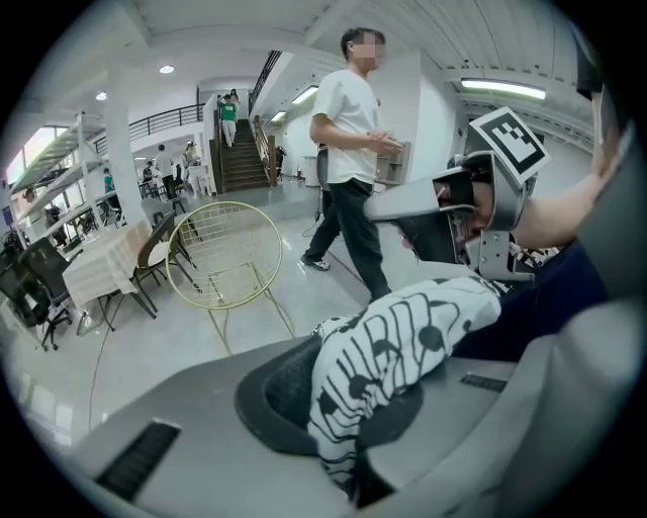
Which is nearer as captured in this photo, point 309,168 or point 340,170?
point 340,170

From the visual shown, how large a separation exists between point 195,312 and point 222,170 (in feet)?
12.733

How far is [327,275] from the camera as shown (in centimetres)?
130.8

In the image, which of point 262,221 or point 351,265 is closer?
point 351,265

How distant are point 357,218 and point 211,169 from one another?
351.5cm

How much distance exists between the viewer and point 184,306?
0.927 m

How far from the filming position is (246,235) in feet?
6.260

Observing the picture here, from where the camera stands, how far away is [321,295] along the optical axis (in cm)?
112.1

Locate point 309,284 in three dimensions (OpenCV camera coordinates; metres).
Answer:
(-0.104, 0.225, 1.214)

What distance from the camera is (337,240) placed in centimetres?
182.2

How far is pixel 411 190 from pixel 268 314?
105.6 centimetres

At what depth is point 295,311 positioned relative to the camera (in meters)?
0.999

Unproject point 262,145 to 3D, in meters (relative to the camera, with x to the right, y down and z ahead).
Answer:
(-1.808, -3.357, 3.799)

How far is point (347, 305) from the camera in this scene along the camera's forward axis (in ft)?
3.470

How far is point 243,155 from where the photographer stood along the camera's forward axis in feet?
12.399

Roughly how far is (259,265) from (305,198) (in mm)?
1556

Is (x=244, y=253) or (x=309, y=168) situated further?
(x=309, y=168)

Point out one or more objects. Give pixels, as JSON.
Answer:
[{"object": "cushion", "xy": [404, 335]}]
